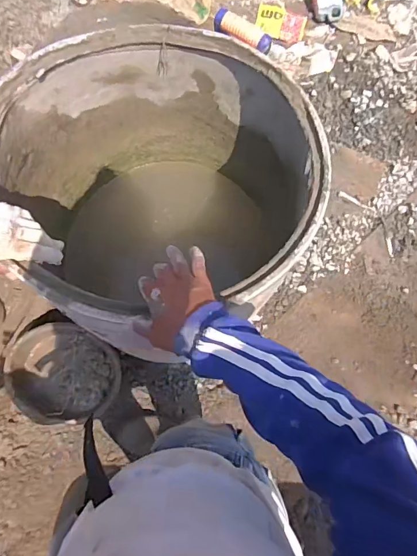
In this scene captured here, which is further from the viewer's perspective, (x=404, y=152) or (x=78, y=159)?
(x=404, y=152)

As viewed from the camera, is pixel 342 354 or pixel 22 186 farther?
pixel 342 354

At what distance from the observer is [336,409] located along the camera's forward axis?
37.5cm

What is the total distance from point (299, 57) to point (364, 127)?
0.431 metres

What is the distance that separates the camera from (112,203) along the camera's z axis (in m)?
1.166

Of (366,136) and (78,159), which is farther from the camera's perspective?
(366,136)

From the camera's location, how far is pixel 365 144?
1.595 m

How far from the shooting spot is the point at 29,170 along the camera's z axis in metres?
0.870

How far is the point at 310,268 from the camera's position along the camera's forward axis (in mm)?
1482

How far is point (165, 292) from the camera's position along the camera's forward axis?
500 millimetres

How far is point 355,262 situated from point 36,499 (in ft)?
4.124

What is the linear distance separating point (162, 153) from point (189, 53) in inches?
16.71

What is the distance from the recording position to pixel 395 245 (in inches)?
59.18

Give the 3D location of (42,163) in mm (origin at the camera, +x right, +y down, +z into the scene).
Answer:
(-372, -258, 904)

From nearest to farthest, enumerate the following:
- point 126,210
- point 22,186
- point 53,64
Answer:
point 53,64 → point 22,186 → point 126,210

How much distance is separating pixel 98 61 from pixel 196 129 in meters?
0.352

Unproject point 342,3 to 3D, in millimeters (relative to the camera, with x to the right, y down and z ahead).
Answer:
(605, -1242, 1726)

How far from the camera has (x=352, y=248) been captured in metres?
1.503

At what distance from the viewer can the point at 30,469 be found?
1257 millimetres

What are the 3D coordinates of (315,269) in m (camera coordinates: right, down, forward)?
(0.389, -0.034, 1.481)

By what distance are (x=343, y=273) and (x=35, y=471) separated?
1164 millimetres

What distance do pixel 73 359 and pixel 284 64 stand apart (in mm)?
1428

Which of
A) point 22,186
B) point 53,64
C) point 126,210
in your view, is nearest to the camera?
point 53,64
